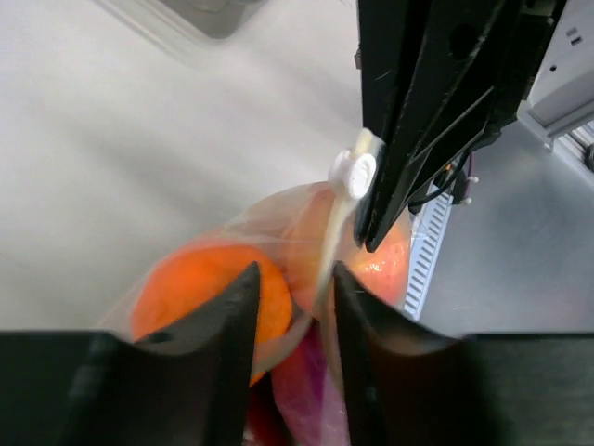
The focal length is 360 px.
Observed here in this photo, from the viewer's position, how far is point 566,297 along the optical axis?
22.01 inches

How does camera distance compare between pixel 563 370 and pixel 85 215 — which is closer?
pixel 563 370

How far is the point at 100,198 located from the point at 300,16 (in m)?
0.375

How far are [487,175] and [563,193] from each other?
0.205 meters

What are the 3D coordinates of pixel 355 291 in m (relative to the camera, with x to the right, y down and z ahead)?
(0.017, 0.020, 0.111)

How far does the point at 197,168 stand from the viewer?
36.3 centimetres

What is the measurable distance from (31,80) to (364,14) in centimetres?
33.8

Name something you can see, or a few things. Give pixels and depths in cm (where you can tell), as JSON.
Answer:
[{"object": "white slider", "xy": [353, 176], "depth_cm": 12.7}, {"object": "cream zipper strip", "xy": [329, 242]}]

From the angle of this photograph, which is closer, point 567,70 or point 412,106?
point 412,106

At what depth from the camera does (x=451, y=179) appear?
1.703 ft

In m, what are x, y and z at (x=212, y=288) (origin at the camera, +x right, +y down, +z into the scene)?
(-0.036, 0.025, 0.147)

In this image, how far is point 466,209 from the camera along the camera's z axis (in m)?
0.523

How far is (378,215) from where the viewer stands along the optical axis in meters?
0.149

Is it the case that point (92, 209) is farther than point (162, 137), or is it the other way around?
point (162, 137)

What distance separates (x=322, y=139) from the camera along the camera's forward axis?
17.64 inches

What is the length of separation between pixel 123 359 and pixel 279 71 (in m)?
0.464

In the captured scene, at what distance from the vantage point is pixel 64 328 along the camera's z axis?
0.271 metres

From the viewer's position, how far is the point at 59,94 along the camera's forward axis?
12.92 inches
